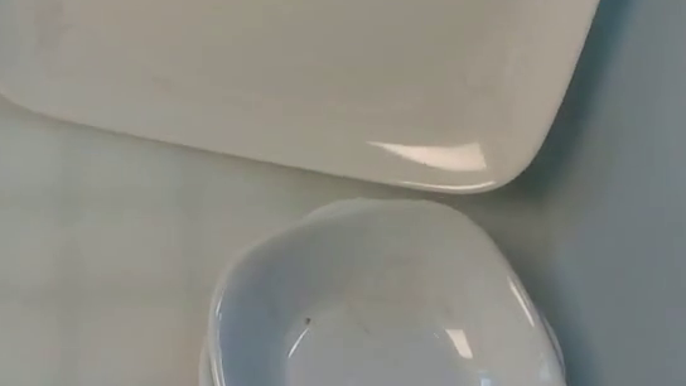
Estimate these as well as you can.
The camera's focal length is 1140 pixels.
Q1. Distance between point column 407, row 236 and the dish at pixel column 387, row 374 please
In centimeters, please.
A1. 5cm

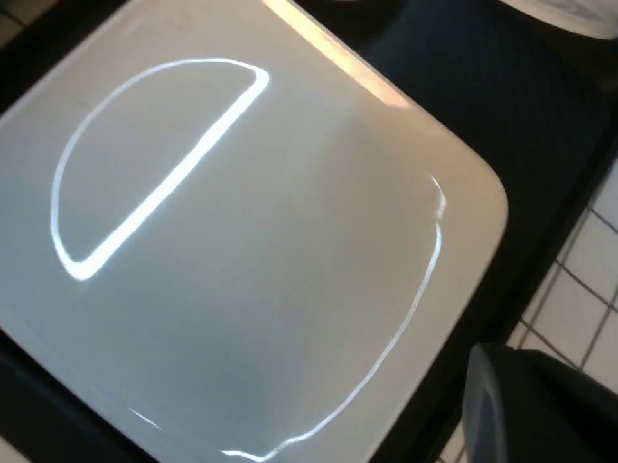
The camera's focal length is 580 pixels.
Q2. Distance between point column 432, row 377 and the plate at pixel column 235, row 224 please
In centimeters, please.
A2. 14cm

